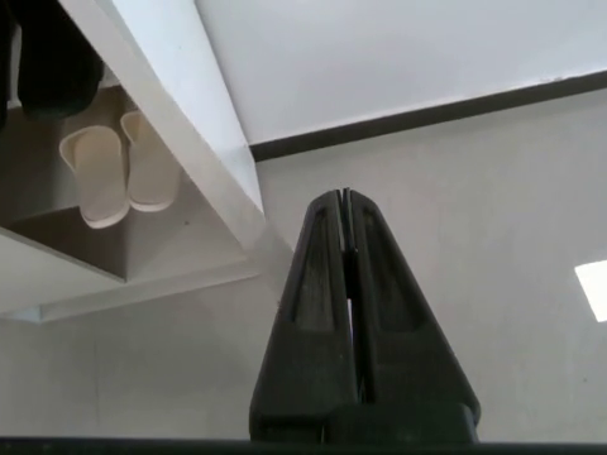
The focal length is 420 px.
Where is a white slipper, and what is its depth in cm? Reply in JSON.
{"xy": [91, 151], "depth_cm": 63.6}
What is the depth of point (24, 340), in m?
0.929
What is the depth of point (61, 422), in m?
0.884
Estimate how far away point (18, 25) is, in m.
0.426
